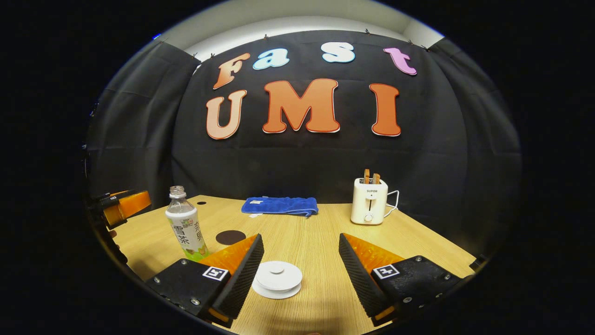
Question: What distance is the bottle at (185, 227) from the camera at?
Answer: The camera is 16 cm from the bottle at (185, 227).

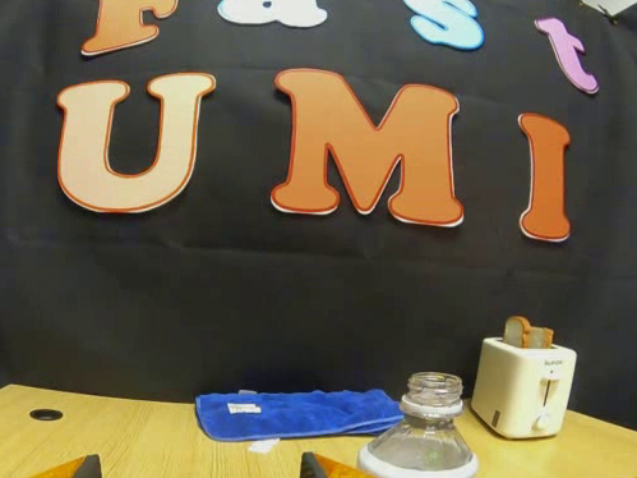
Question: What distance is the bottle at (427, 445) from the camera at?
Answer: The camera is 16 cm from the bottle at (427, 445).

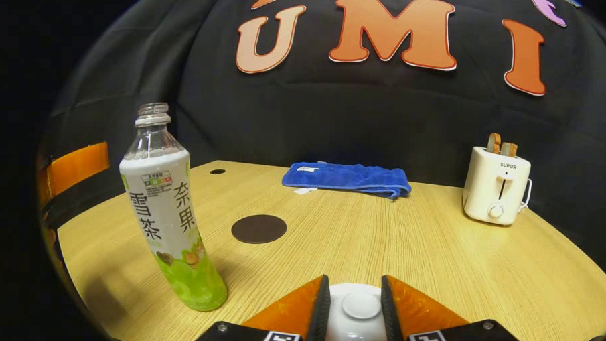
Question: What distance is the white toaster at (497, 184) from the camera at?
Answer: The camera is 27 cm from the white toaster at (497, 184).

